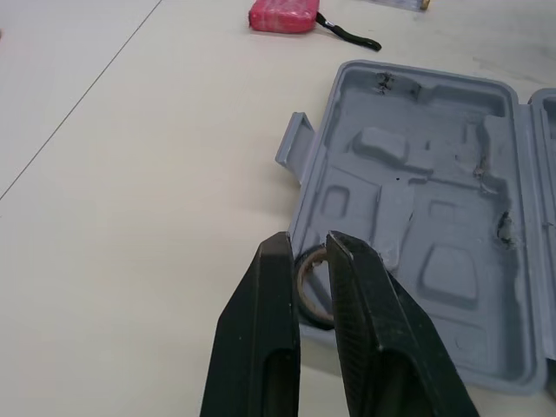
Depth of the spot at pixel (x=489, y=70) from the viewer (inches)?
10.6in

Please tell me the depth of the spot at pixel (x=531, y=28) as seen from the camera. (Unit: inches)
11.7in

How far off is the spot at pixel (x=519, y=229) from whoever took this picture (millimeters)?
178mm

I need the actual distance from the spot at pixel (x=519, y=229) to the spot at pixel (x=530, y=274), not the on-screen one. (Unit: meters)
0.027m

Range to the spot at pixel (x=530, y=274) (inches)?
6.4in

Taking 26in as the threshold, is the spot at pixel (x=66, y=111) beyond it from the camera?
No

